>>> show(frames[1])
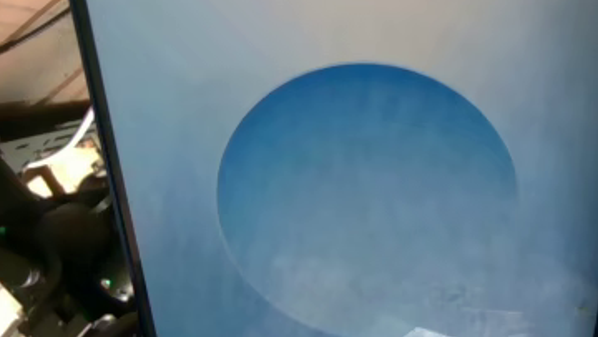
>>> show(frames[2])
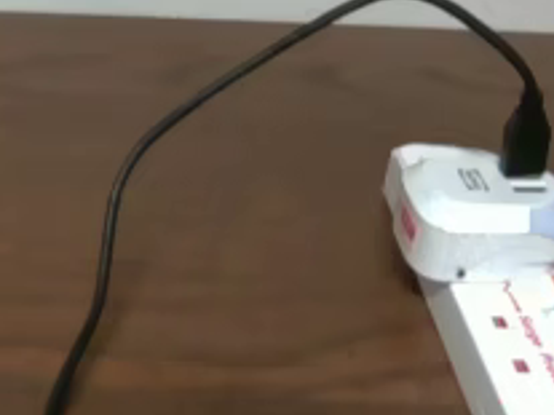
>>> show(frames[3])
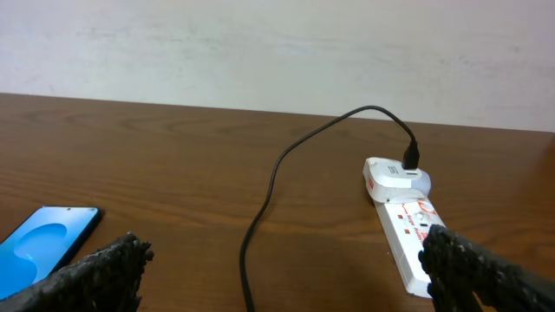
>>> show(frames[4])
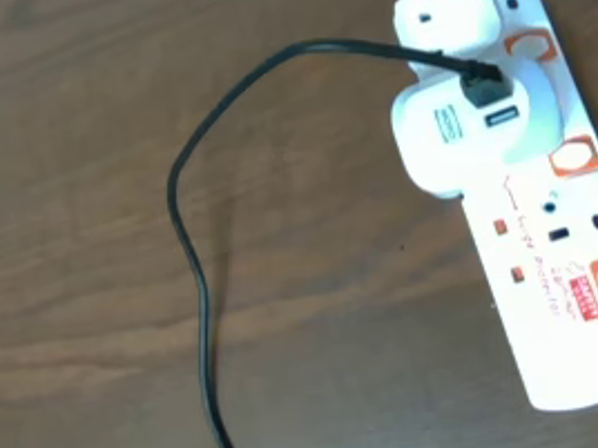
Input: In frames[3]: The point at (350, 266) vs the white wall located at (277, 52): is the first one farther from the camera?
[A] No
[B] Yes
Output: A
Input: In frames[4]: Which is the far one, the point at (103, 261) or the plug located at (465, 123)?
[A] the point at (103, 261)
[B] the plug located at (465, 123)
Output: A
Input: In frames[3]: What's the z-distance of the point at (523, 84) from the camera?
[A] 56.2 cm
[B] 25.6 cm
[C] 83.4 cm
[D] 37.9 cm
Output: A
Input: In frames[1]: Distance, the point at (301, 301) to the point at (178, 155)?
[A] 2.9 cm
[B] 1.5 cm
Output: A
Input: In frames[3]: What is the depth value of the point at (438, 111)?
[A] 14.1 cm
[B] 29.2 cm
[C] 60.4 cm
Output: C
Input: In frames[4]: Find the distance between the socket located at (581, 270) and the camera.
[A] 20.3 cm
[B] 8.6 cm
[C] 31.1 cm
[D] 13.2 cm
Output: C
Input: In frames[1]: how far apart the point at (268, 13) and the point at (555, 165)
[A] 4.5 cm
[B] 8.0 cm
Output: A
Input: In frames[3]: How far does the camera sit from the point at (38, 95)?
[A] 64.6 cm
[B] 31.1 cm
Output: A
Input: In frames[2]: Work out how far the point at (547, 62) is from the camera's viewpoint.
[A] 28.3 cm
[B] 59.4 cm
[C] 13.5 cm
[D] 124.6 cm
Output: B
